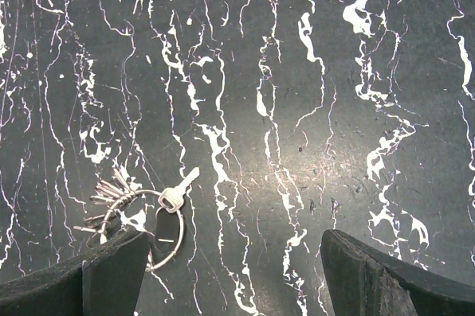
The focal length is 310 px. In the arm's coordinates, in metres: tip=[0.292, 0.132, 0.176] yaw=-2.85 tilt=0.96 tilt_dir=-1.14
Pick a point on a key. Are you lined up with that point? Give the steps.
Key: pixel (170, 199)
Spot straight below the gripper: (258, 221)
Offset right in the picture ~ -0.089 m
Offset up in the picture ~ 0.021 m
Picture right, in the arm's axes = (cos(yaw), sin(yaw)) = (cos(-2.85), sin(-2.85)) = (-0.958, -0.287)
Picture up, in the arm's axes = (-sin(yaw), cos(yaw)) = (0.287, -0.958)
Move = offset right * picture right + offset up * picture up = -0.089 * (-0.958, -0.287) + 0.021 * (0.287, -0.958) = (0.091, 0.005) m
New position = tip + move = (0.292, 0.132) + (0.091, 0.005) = (0.383, 0.137) m
Distance to move = sqrt(0.091**2 + 0.005**2) = 0.091 m
Lined up (within 0.02 m)? 0.091 >= 0.02, so no
